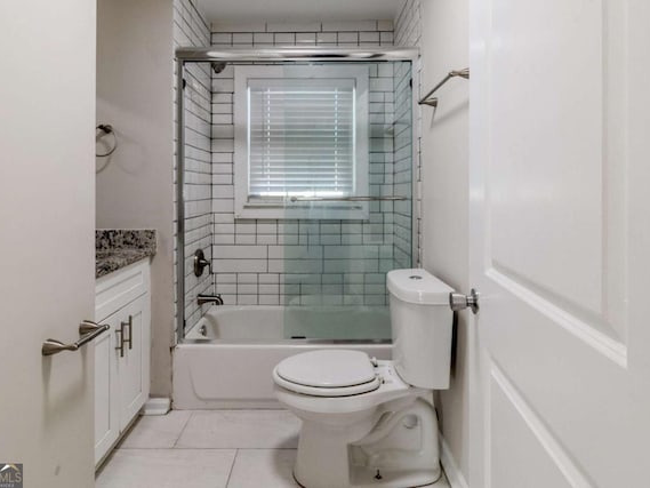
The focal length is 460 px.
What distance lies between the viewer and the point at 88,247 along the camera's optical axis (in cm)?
106

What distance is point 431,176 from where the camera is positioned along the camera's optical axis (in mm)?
2217

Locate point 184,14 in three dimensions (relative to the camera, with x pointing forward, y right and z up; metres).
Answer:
(2.61, -0.81, 1.32)

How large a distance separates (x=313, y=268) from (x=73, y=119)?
1.73 m

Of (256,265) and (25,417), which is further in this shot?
(256,265)

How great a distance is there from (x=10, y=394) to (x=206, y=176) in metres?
2.43

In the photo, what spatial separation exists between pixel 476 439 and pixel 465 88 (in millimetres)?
1196

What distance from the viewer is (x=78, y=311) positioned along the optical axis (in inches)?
39.8

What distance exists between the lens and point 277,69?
2848mm

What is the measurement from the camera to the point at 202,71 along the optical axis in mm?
2929

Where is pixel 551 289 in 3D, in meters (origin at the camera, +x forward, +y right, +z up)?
(0.65, 0.32, -0.06)

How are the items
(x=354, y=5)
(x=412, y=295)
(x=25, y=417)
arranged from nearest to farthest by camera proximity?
(x=25, y=417), (x=412, y=295), (x=354, y=5)

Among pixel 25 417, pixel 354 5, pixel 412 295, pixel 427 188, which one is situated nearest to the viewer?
pixel 25 417

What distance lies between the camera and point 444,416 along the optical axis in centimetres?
202

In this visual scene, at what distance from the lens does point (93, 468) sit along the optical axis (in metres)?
1.11

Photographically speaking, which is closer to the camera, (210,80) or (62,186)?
(62,186)

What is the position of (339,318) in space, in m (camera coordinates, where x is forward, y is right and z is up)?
(2.56, 0.08, -0.41)

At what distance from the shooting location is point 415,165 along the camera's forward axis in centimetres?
247

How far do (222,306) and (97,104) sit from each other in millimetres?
1458

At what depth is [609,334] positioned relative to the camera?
20.1 inches

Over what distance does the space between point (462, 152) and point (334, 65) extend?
1.19 m

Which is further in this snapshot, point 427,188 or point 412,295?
point 427,188

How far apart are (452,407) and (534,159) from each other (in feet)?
4.77
